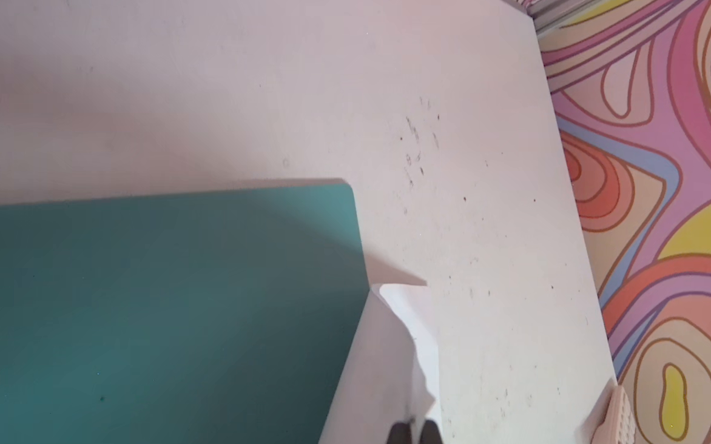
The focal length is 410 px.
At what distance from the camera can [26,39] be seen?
16.4 cm

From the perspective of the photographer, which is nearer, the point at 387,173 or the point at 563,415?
the point at 387,173

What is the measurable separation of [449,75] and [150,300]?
284 mm

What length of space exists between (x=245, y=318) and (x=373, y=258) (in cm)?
8.7

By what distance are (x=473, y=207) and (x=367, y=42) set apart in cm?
14.9

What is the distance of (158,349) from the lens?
0.170m

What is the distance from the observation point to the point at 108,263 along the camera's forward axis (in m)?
0.166

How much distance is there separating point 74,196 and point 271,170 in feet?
0.271

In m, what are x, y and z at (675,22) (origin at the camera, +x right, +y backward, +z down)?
(0.389, -0.447, -0.227)

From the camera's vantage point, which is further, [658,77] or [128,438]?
[658,77]

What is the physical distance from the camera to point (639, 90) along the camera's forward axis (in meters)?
0.482

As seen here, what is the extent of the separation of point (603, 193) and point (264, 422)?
0.525m

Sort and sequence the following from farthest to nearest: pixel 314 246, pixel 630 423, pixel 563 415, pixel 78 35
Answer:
pixel 630 423 > pixel 563 415 > pixel 314 246 > pixel 78 35

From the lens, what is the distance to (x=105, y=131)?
0.572 feet

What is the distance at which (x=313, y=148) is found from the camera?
239 millimetres

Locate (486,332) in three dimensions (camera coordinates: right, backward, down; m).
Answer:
(0.106, -0.316, 0.083)

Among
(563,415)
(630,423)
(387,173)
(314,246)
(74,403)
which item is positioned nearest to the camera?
(74,403)

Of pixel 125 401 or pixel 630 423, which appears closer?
pixel 125 401

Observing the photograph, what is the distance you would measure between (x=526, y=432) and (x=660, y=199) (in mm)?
345

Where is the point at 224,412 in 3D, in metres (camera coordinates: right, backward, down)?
(-0.054, -0.181, 0.075)

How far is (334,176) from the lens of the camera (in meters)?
0.245

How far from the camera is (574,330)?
422 millimetres

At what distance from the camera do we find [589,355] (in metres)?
0.438
